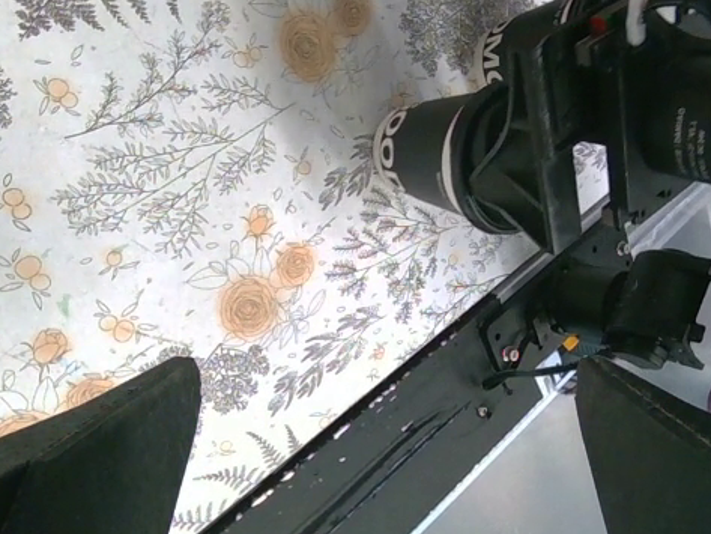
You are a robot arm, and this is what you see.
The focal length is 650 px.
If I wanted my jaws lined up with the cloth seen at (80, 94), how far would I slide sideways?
169 millimeters to the left.
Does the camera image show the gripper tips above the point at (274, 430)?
Yes.
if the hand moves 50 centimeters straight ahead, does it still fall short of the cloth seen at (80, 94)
No.
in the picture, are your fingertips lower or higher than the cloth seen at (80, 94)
Lower.
